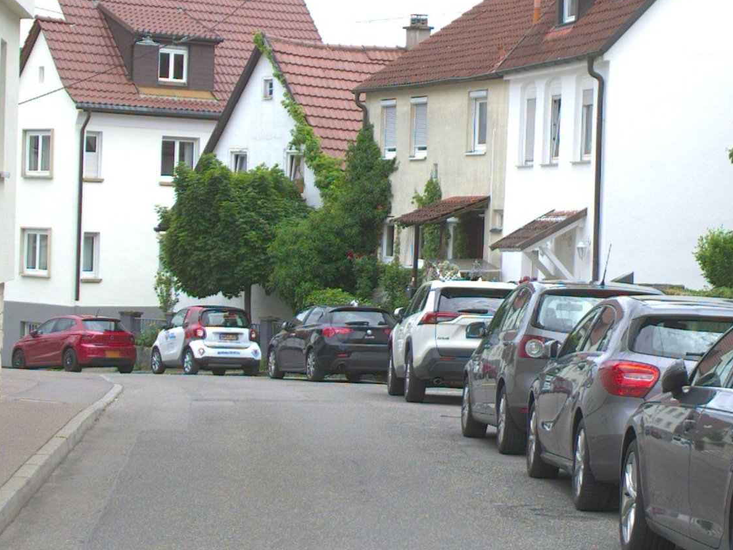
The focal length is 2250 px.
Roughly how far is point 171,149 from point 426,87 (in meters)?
17.4

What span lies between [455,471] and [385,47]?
42712 millimetres

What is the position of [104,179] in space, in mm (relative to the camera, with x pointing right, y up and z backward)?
(-7437, 2692, -64110)

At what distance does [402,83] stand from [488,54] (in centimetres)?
305

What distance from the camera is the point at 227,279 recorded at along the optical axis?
55038 millimetres

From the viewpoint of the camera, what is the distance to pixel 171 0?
68456 millimetres

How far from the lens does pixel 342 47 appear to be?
5877cm

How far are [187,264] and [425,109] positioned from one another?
9.00 m

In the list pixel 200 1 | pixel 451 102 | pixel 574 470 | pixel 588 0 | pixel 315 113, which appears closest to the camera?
pixel 574 470

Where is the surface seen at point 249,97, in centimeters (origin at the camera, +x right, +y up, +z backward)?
(-352, 531, -6787)

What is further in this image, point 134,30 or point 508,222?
point 134,30

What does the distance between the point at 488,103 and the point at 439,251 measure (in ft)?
13.7

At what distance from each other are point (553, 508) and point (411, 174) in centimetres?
3653

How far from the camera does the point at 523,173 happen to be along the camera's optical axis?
4585 centimetres

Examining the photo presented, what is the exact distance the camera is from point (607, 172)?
4098 centimetres

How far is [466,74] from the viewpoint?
159ft

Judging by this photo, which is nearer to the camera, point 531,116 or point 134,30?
point 531,116

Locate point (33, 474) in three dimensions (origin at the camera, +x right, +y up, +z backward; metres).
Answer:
(-2.28, -1.36, -15.45)

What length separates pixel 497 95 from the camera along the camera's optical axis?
155 ft

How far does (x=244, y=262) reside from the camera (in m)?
54.5

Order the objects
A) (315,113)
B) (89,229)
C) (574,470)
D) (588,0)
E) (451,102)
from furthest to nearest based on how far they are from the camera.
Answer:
1. (89,229)
2. (315,113)
3. (451,102)
4. (588,0)
5. (574,470)

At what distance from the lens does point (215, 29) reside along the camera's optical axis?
67.4 meters

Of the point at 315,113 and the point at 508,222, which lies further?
the point at 315,113
